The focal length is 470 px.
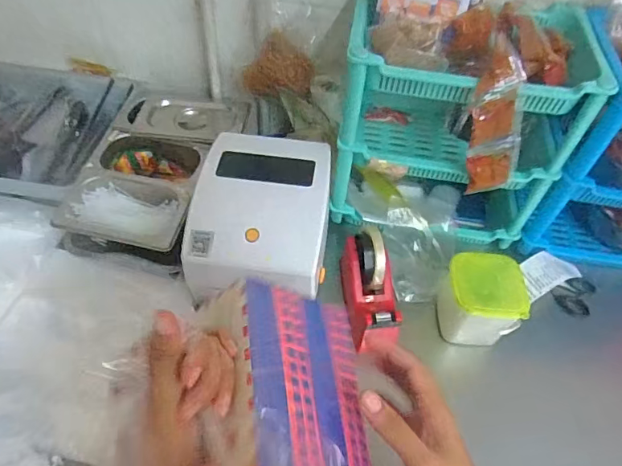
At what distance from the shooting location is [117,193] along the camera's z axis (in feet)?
2.300

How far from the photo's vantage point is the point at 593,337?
0.915 meters

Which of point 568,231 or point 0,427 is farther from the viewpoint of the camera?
point 568,231

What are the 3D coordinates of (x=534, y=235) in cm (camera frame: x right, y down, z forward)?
(34.1, 0.4, 72.1)

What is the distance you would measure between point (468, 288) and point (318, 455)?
36.4cm

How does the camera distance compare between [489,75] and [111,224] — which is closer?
[489,75]

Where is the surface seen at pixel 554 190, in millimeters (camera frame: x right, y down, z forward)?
(338, -59, 655)

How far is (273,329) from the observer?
0.337 m

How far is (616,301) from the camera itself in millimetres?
827

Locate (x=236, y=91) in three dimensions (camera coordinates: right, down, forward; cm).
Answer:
(-12.5, -23.9, 79.4)

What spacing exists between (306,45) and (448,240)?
36.4 centimetres

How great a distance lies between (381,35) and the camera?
56.8cm

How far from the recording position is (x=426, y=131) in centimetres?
72.1

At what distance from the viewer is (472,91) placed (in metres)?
0.539

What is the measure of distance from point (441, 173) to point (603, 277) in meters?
0.389

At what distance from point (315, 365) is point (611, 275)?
0.681 metres

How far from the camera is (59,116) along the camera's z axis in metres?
0.799

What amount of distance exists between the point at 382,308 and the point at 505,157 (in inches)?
10.03

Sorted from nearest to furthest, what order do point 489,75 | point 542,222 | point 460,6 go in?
point 489,75 → point 460,6 → point 542,222

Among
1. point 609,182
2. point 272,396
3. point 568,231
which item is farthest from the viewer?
point 568,231

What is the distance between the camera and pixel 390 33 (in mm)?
563

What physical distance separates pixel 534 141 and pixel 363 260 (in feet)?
1.025

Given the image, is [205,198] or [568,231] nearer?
[205,198]
